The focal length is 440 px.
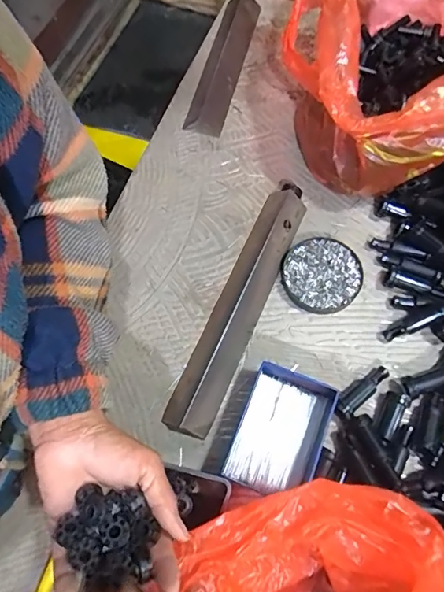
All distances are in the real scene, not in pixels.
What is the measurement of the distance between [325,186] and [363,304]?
0.155m

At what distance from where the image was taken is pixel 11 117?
262 millimetres

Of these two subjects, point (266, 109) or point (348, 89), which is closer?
point (348, 89)

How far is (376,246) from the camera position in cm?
50.2

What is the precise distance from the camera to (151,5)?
208.9cm

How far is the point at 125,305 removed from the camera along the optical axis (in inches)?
19.23

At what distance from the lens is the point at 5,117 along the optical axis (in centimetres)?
25.9

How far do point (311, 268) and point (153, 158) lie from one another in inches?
9.71

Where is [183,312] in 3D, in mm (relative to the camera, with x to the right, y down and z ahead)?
(-42, 18, 482)

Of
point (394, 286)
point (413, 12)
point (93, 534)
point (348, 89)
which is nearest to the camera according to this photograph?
point (93, 534)

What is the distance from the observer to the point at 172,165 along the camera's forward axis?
0.560 m

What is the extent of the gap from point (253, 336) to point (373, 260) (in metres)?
0.164

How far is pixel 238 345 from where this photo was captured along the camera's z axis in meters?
0.463

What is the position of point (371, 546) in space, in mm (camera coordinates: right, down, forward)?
(97, 163, 288)

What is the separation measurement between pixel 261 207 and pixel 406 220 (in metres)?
0.166

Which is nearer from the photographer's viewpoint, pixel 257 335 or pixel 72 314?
pixel 72 314

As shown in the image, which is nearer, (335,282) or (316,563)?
(316,563)

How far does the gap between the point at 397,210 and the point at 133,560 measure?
0.431m

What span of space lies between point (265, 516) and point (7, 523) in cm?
25.4

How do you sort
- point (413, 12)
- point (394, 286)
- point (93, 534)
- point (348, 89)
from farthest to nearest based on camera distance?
1. point (413, 12)
2. point (394, 286)
3. point (348, 89)
4. point (93, 534)

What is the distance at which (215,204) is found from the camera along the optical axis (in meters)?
0.534

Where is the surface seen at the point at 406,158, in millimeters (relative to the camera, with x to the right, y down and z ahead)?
(179, -133, 430)

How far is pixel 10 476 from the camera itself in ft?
1.169
